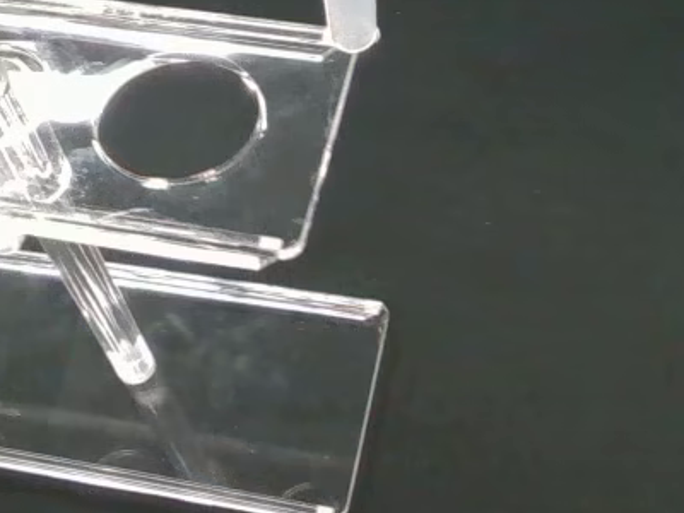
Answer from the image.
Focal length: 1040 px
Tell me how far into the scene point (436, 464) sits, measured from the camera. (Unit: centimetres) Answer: 40.9 cm
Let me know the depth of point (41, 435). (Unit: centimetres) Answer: 42.9 cm
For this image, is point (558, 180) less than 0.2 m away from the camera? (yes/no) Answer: No
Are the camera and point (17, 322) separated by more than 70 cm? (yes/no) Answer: No
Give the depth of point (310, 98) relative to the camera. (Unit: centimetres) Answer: 27.2 cm
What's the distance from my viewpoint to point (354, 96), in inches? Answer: 20.2 in
